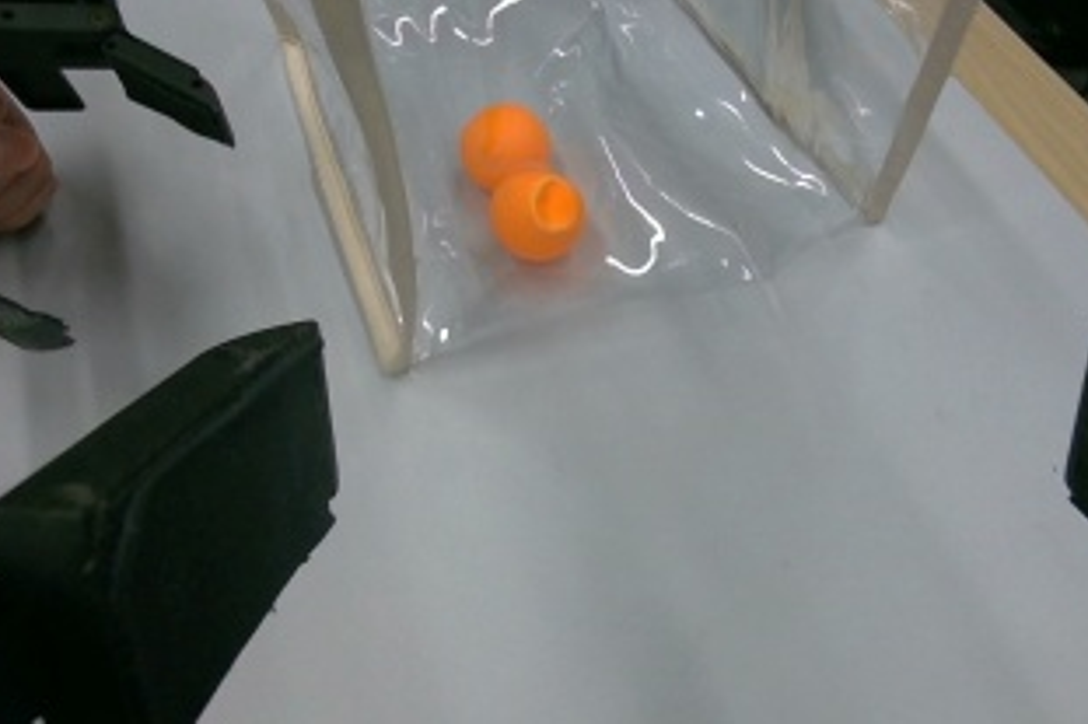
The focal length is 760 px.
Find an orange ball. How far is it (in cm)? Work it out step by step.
Pixel: (505, 134)
Edges: (464, 158), (543, 129)
Apparent size = sqrt((543 - 464)^2 + (158 - 129)^2) = 84 px
Physical size ≈ 3.7 cm
Depth = focal length * physical size / apparent size = 760 * 3.7 / 84 = 33.5 cm
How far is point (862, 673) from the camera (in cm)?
25.8
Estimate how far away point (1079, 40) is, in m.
1.419
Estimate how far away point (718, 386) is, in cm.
31.1
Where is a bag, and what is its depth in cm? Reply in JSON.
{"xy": [715, 26], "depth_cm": 43.5}
